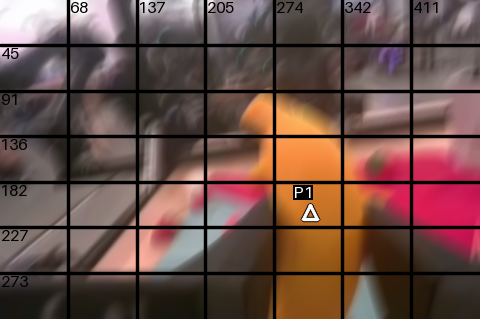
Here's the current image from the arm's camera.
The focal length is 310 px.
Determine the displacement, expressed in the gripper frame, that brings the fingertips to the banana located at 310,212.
Left by 0.1 inches, up by 0.4 inches, back by 0.5 inches
